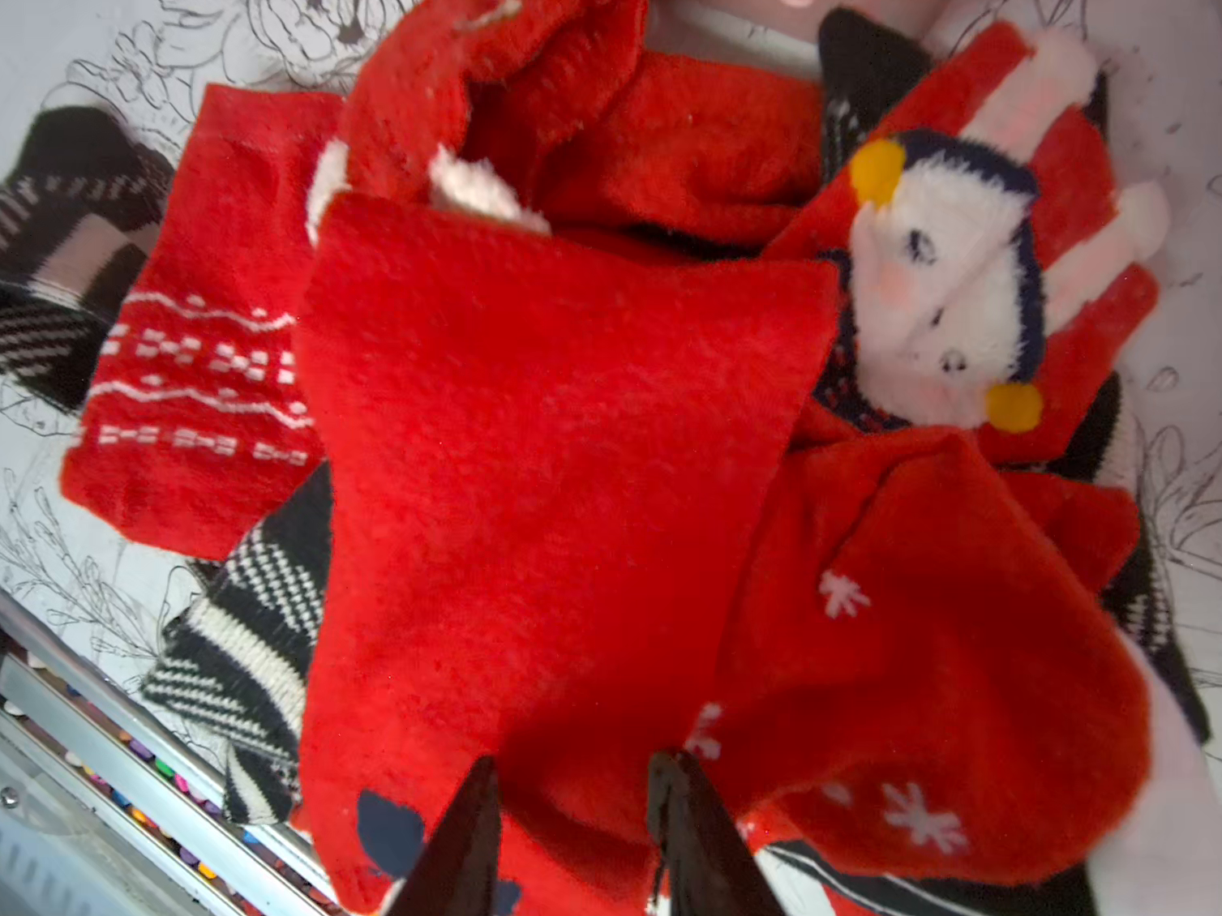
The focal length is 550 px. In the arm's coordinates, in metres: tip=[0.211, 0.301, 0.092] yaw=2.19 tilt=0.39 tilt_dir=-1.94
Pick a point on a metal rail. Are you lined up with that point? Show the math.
Metal rail: at (119, 755)
Spot straight below the gripper: (585, 783)
Offset right in the image ≈ -0.226 m
Offset up in the image ≈ -0.083 m (measured parallel to the ground, though from here the point appears above the landing spot)
Image right, in the arm's axes = (cos(yaw), sin(yaw)) = (cos(2.19), sin(2.19)) = (-0.580, 0.814)
Image up, in the arm's axes = (-sin(yaw), cos(yaw)) = (-0.814, -0.580)
Move = offset right * image right + offset up * image up = -0.226 * (-0.580, 0.814) + (-0.083) * (-0.814, -0.580) = (0.199, -0.136) m
Goal = tip + move = (0.211, 0.301) + (0.199, -0.136) = (0.410, 0.165) m
Length of the move = sqrt(0.199^2 + (-0.136)^2) = 0.241 m
Lined up (within 0.02 m)? 0.241 >= 0.02, so no
